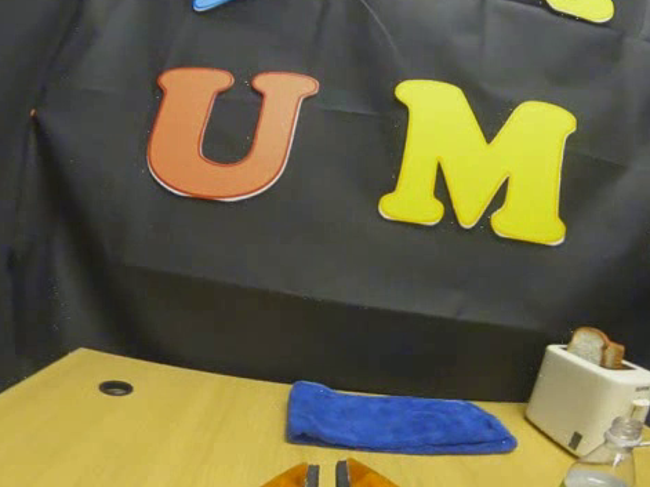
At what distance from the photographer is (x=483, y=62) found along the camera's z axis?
75.6 cm

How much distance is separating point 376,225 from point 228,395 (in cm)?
40.0

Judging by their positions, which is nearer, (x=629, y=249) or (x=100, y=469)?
(x=100, y=469)

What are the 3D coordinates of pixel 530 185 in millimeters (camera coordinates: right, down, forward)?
(365, -125, 723)

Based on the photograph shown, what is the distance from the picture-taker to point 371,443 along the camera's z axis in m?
0.519

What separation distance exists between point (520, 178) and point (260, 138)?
474 millimetres

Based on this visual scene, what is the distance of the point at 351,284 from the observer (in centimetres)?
72.4

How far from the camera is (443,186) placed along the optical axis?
2.429 feet

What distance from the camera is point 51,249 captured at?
2.520 feet

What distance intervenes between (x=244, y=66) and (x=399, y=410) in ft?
2.508

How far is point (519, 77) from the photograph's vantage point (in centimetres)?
74.7

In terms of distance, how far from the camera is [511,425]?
24.42 inches

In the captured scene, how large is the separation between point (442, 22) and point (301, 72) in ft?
1.022

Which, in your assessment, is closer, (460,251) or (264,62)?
(460,251)

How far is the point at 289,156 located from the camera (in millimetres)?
769

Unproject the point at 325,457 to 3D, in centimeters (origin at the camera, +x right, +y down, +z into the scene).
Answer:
(0.0, 30.0, 48.8)

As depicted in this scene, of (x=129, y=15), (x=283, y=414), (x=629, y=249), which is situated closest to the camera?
(x=283, y=414)
